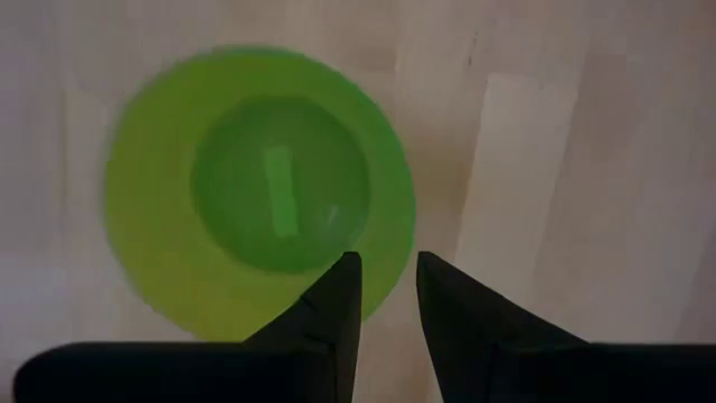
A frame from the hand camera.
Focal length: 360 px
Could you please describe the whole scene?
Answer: A round, lime green, bowl-like object with a darker green centre rests on a pale wooden surface. A lighter green strip is visible in its centre. The dark fingers of a gripper reach in from the bottom edge of the photo.
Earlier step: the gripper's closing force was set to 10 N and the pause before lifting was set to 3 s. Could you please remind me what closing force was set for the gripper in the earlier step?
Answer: The gripper's closing force was set to 10 N.
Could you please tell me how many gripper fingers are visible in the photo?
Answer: Two gripper fingers.
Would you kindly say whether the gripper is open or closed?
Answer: The gripper is open, with a gap between its fingertips.
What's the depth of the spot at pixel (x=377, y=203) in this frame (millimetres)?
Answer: 177 millimetres
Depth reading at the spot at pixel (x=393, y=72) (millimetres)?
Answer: 164 millimetres
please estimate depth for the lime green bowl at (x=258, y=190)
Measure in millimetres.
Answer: 174 millimetres
